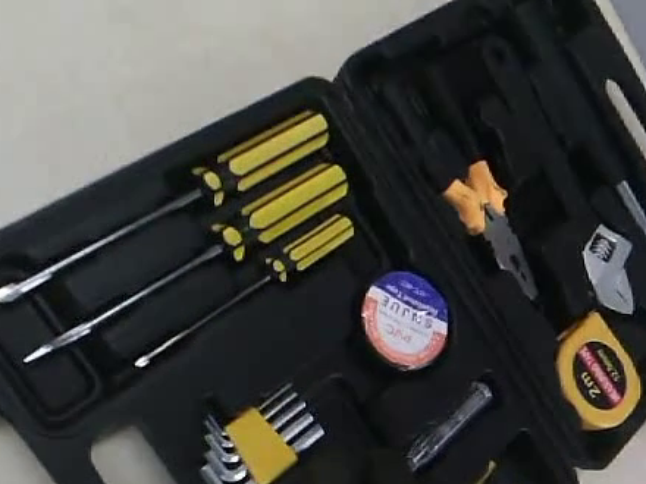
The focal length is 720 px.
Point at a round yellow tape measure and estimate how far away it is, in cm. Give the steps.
Location: (598, 373)
Edges: (570, 330), (624, 421)
Apparent size = √((624 - 570)² + (421 - 330)²) = 106 px
Physical size ≈ 6.2 cm
Depth = focal length · physical size / apparent size = 720 · 6.2 / 106 = 42.1 cm
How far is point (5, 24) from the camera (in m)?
0.332
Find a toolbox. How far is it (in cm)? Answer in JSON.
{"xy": [454, 255], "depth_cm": 39.6}
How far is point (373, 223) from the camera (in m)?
0.389
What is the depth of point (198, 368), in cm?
32.1
